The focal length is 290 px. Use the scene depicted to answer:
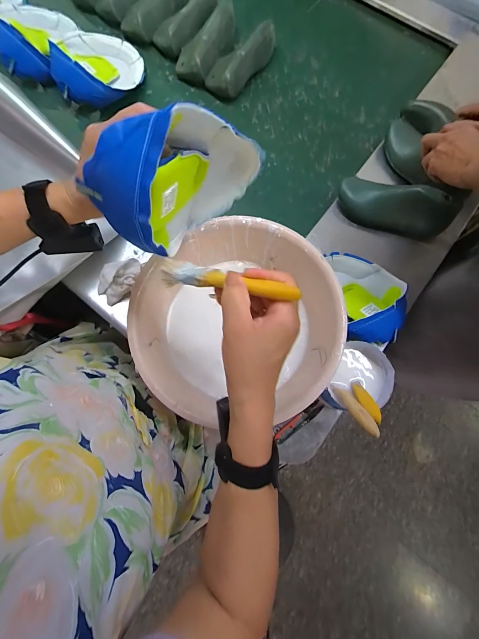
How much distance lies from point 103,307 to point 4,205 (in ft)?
0.854

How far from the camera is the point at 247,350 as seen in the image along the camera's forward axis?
0.797 ft

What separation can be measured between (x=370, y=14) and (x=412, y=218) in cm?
68.9

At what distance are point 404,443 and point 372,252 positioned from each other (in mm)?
975

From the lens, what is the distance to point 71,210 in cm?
31.3

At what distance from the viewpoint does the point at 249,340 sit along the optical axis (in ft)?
0.797

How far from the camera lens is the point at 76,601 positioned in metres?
0.175

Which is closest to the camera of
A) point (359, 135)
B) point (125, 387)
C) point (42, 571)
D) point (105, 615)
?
point (42, 571)

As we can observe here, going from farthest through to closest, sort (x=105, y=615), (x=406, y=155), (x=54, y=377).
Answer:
(x=406, y=155), (x=54, y=377), (x=105, y=615)

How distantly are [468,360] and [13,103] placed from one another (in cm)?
104.4

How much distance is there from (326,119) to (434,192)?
1.113 ft

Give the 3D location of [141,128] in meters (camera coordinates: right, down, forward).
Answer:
(-0.078, -0.152, 0.228)

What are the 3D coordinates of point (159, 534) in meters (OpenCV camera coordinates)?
(-0.078, 0.211, 0.282)

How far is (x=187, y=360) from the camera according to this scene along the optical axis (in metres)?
0.495

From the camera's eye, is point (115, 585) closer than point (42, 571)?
No

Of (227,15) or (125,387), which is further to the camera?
(227,15)

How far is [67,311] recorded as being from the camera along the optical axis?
558 millimetres

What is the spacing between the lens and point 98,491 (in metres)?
0.230

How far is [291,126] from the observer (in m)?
0.687

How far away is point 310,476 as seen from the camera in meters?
1.154

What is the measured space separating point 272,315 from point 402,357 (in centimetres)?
57.8

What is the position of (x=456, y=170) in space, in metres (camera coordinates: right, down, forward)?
(0.362, -0.249, 0.479)

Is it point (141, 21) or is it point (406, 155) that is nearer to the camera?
point (406, 155)
